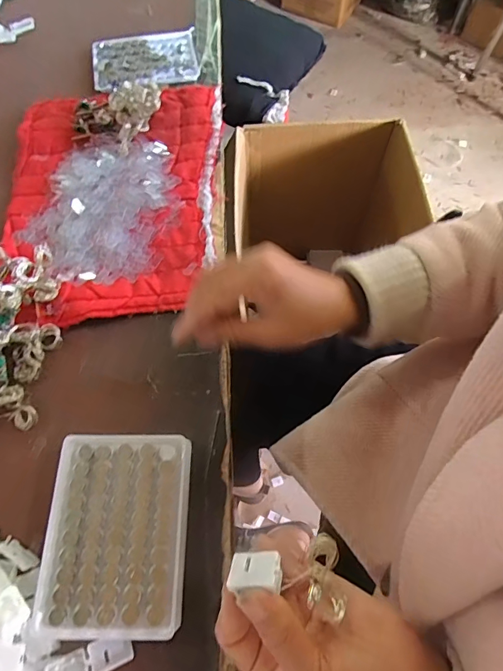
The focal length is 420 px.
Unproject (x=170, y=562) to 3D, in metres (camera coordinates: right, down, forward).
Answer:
(-0.056, 0.159, 0.293)

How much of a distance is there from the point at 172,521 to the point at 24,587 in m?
0.116

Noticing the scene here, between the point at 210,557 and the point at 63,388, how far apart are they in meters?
0.189

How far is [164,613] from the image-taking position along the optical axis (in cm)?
27.9

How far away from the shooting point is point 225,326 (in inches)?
12.21

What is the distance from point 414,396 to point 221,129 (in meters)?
0.369

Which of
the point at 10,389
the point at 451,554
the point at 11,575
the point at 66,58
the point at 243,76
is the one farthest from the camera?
the point at 243,76

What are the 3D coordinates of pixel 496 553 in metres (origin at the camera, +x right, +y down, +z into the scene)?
(0.107, 0.095, 0.183)

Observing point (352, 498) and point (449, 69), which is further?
point (449, 69)

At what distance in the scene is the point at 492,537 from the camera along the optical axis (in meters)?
0.182

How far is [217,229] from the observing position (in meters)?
0.436

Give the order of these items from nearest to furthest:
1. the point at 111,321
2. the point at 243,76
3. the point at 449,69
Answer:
the point at 111,321 < the point at 243,76 < the point at 449,69

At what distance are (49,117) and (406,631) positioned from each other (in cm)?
58.8

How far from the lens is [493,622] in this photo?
8.20 inches

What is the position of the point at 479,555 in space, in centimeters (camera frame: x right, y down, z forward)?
(10.3, 9.9, 18.9)

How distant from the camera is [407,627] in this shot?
23.7 cm

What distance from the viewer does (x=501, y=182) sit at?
137.6 centimetres

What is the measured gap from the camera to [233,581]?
218 mm

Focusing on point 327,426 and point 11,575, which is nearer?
point 11,575

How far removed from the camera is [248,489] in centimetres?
80.5

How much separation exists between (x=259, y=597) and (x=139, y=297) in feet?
0.893

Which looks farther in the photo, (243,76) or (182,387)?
(243,76)

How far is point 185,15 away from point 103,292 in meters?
0.446
